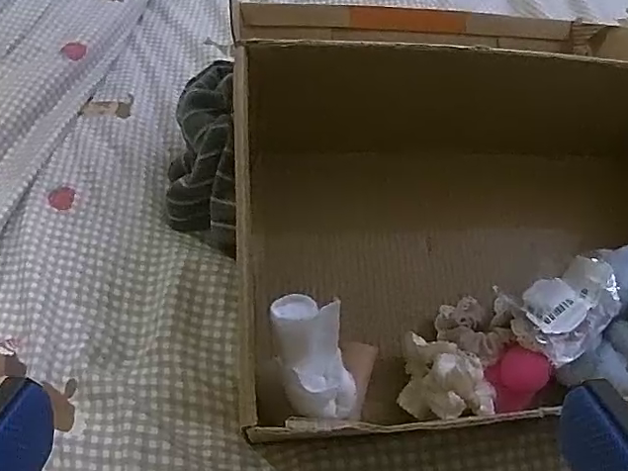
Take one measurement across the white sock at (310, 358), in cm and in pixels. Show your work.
Physical size: about 3.0 cm
Opposite edges: (280, 364), (341, 352)
Size in pixels = sqrt((341 - 280)^2 + (364 - 352)^2) = 62 px
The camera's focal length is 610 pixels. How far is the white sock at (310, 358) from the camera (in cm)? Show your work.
Distance from the camera = focal length * physical size / size in pixels = 610 * 3.0 / 62 = 29.5 cm
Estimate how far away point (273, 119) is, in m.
0.35
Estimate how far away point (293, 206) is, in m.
0.37
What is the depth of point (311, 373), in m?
0.28
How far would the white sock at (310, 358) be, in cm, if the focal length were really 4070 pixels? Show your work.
Distance from the camera = focal length * physical size / size in pixels = 4070 * 3.0 / 62 = 196.9 cm
